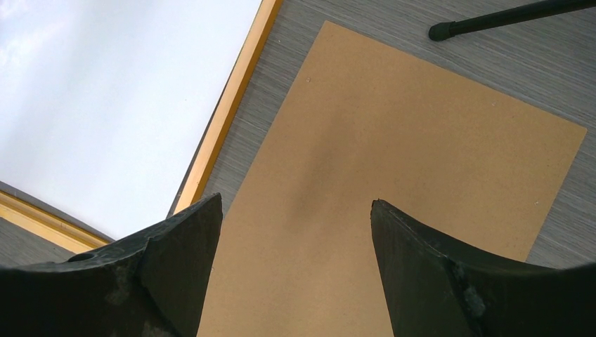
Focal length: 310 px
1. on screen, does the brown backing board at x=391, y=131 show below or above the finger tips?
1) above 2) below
1
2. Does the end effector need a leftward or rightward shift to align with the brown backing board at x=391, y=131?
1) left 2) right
2
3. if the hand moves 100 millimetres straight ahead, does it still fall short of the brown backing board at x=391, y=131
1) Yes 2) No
1
